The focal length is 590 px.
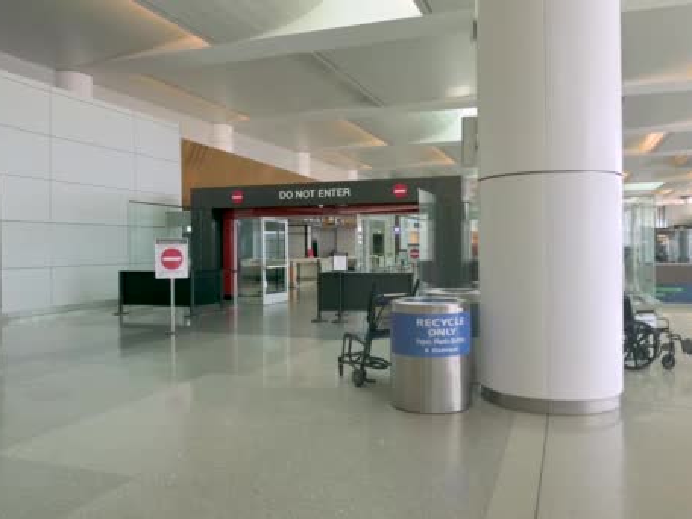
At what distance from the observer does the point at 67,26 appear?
1038cm

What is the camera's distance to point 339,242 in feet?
101

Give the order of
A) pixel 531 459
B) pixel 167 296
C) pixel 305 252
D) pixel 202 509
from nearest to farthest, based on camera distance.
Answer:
pixel 202 509 < pixel 531 459 < pixel 167 296 < pixel 305 252

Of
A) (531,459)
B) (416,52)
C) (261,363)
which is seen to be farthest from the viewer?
(416,52)

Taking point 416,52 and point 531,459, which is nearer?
point 531,459

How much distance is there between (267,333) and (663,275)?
1237 cm

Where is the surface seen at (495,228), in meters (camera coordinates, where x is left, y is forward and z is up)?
(-1.16, 4.55, 0.24)

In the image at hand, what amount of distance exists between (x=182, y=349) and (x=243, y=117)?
11.7 m

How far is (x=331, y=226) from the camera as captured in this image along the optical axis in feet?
93.6

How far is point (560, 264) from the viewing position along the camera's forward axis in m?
4.29

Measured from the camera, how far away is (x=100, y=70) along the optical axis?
1229 cm

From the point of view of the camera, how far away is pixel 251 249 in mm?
13935

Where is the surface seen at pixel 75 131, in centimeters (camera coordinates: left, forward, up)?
(530, 1154, 251)

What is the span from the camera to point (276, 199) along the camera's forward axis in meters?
11.3

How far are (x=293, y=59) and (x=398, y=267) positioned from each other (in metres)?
5.15

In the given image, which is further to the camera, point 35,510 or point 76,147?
point 76,147

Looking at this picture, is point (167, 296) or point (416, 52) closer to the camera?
point (167, 296)

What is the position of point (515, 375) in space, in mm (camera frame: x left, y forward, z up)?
(-1277, 4446, -876)

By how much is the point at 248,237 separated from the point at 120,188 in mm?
3003

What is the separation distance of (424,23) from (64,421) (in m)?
8.54

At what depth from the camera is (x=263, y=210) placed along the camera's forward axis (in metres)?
12.6

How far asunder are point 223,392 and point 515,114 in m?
3.28

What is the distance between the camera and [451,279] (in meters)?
10.2
